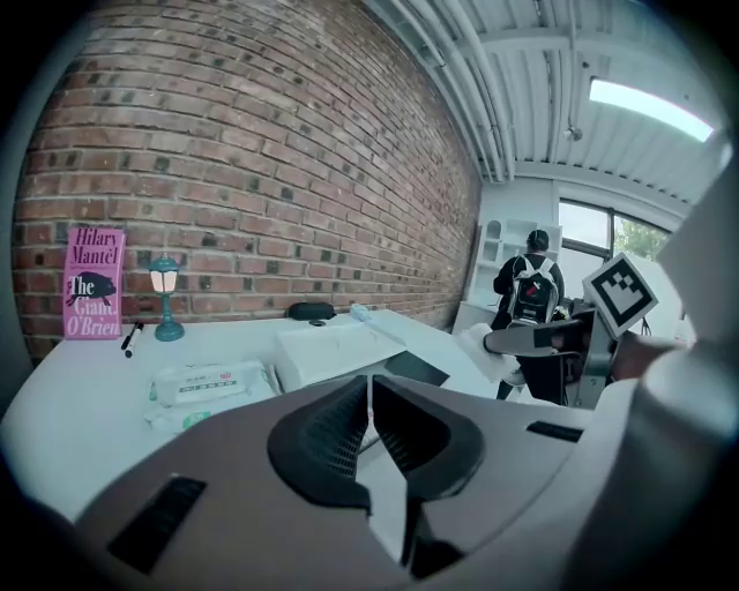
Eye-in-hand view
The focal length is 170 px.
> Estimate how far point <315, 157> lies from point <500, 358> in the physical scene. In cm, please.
70.3cm.
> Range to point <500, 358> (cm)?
16.1cm.
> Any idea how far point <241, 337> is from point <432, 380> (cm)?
45.1cm.
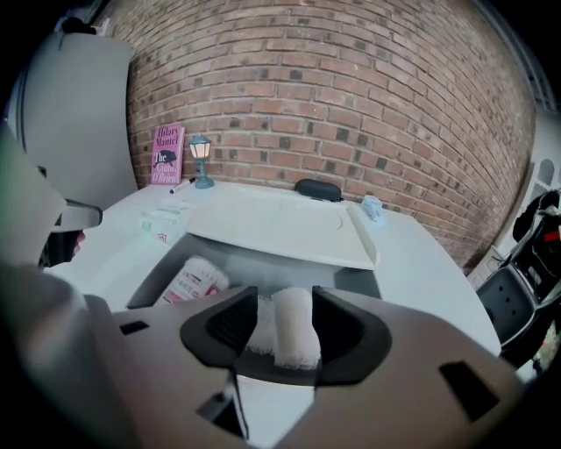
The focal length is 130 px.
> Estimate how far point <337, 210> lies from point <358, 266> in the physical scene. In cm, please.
11.9cm.
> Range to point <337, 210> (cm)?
22.7cm.
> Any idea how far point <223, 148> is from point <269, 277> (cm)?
49.7cm.
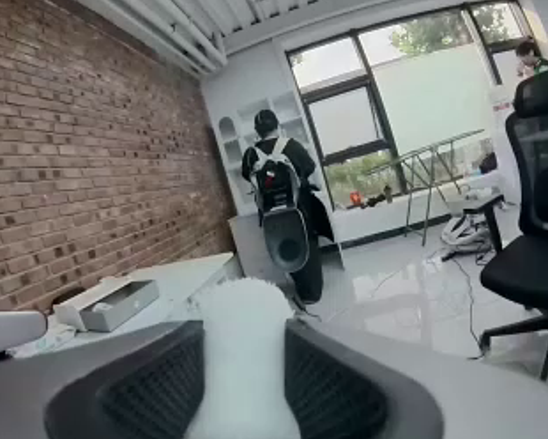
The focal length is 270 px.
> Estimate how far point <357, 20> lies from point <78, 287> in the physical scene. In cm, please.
368.8cm.
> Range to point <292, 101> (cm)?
270.5cm.
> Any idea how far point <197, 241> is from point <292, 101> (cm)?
175.4cm.
